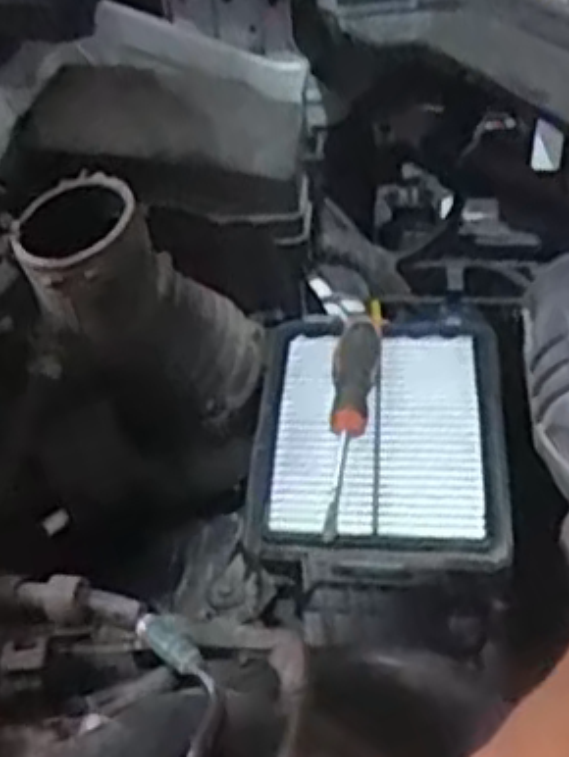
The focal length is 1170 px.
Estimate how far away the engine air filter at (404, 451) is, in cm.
81.9
